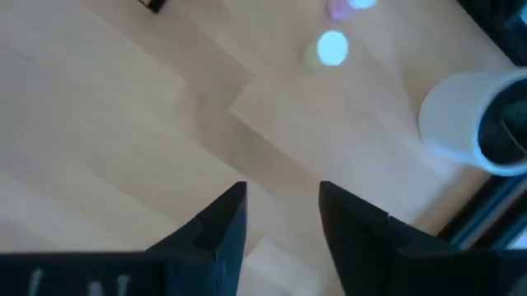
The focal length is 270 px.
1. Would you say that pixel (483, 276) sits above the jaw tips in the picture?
No
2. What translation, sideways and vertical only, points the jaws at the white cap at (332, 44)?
Right by 4.6cm, up by 5.8cm
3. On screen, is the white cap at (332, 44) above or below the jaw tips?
Above
